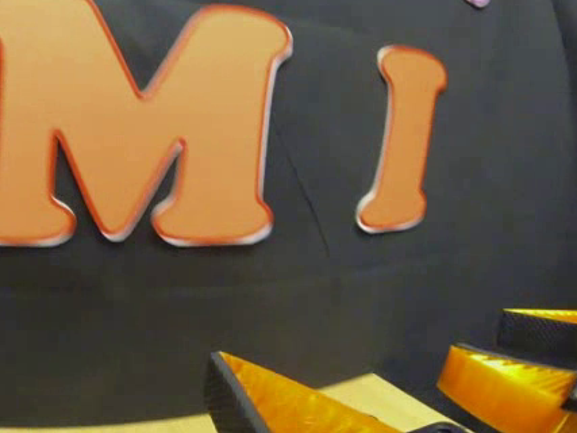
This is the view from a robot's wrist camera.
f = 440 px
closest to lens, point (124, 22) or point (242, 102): point (124, 22)
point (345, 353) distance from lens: 75.8 cm
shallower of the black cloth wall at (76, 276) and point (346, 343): the black cloth wall at (76, 276)
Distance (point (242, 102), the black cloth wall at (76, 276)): 29.1 cm
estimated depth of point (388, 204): 66.8 cm
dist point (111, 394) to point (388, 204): 51.4 cm
